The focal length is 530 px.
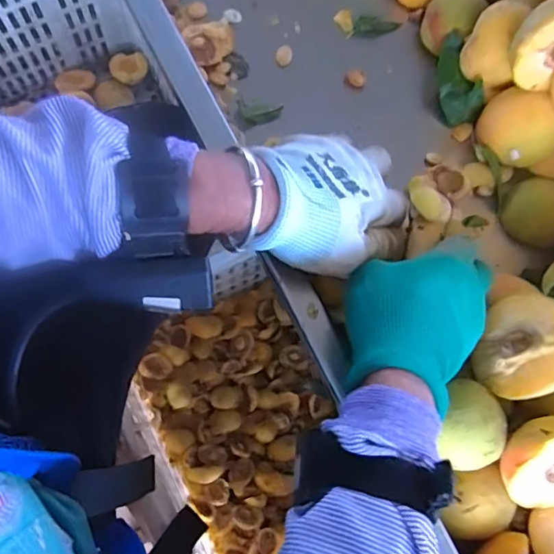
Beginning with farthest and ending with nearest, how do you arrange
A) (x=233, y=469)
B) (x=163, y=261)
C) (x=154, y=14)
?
(x=233, y=469) > (x=154, y=14) > (x=163, y=261)

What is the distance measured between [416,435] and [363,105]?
0.305 metres

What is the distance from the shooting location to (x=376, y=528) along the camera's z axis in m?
0.231

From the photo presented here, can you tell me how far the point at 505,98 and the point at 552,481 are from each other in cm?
28.0

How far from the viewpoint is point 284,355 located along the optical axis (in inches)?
27.66

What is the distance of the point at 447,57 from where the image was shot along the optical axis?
0.440m

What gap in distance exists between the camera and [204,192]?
278mm

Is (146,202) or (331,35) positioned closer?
(146,202)

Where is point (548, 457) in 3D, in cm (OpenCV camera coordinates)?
(15.9, 10.7, 31.0)

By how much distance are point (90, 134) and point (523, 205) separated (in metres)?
0.319

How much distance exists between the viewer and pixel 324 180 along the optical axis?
1.052ft

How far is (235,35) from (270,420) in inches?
17.30

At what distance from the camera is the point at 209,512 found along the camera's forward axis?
1.971 ft

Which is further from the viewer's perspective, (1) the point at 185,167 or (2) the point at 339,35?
(2) the point at 339,35

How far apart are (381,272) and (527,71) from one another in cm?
19.3

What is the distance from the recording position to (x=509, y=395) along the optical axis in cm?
33.3

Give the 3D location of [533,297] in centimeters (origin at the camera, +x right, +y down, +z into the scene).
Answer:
(16.2, 1.4, 34.2)

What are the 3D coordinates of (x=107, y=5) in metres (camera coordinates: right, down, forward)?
(-0.246, -0.388, 0.777)

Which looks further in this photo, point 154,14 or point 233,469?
point 233,469

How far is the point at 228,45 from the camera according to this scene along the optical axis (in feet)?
1.452

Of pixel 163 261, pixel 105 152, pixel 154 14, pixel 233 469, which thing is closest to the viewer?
pixel 105 152

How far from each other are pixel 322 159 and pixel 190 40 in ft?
0.600

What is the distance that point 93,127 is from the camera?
0.849ft
